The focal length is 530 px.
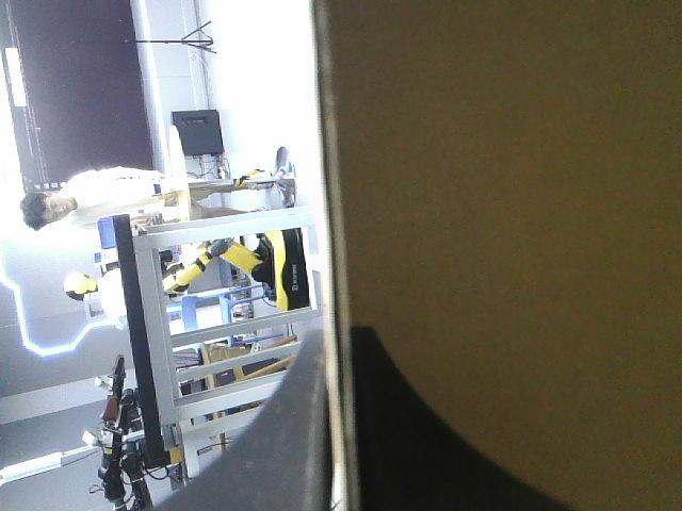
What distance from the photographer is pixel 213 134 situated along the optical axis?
5.11m

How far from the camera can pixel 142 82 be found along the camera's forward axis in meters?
4.85

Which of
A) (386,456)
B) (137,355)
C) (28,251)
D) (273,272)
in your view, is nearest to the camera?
(386,456)

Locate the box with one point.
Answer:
[502, 161]

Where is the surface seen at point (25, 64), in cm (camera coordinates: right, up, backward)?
(-261.4, 138.7, -446.9)

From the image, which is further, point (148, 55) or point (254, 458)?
point (148, 55)

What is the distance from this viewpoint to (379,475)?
6.5 cm

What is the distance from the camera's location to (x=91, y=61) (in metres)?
4.68

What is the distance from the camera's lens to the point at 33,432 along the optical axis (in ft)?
14.88

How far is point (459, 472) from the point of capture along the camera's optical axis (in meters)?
0.07

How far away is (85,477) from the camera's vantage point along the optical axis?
3.67m

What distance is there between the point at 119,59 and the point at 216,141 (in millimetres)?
1090

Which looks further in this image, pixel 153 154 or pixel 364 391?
pixel 153 154

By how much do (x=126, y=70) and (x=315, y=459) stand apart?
17.356 ft

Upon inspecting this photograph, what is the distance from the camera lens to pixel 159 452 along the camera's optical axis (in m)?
1.50

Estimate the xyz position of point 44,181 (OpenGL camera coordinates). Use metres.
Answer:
(-2.472, 0.405, -4.500)

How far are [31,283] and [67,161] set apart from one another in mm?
1101

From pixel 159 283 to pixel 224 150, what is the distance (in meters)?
3.75
